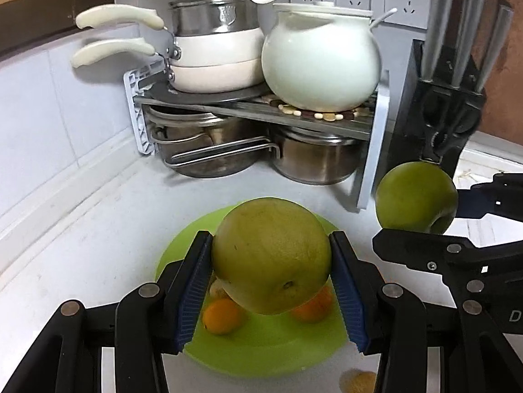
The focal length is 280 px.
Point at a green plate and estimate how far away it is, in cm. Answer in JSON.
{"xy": [272, 345], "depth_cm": 21.5}
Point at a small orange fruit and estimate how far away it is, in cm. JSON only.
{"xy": [223, 315], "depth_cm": 22.0}
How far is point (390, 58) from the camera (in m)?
0.438
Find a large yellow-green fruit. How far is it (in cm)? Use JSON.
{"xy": [272, 254], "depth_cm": 9.6}
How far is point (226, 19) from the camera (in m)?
0.356
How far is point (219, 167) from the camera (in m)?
0.437
